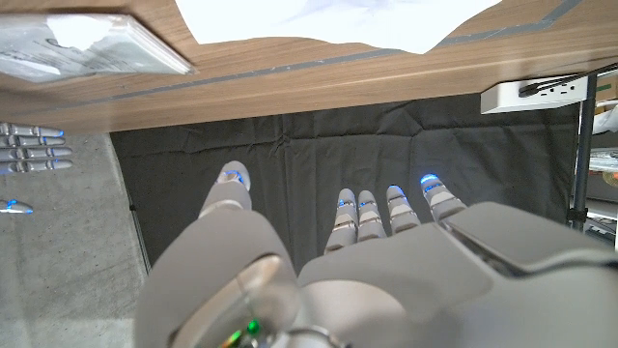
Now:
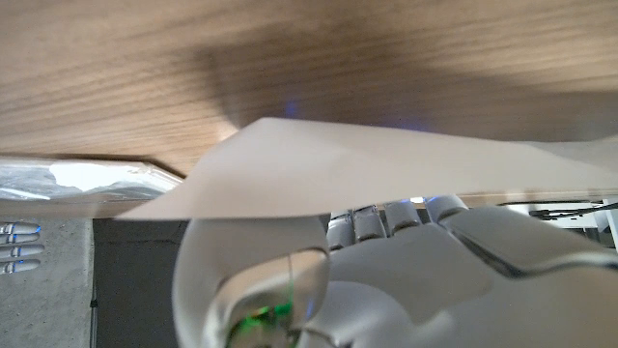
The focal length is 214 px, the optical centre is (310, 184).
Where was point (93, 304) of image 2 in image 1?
[131, 208]
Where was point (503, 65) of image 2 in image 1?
out of view
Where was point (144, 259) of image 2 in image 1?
[164, 168]
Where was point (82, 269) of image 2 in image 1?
[114, 179]
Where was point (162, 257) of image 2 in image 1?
[179, 165]
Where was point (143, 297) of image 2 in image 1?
[170, 198]
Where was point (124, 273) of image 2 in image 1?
[150, 180]
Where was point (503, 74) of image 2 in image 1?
out of view
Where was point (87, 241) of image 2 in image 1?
[111, 156]
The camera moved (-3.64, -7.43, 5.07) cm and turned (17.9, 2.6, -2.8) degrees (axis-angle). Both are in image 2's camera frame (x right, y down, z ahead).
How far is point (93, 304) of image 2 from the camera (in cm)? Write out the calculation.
Match in image 1: (131, 208)
Lens distortion: small, but non-square pixels can throw off triangulation
Estimated depth ~ 81.6 cm
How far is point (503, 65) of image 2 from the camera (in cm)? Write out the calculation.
Match in image 1: out of view, so can't triangulate
Estimated depth ~ 6.3 cm
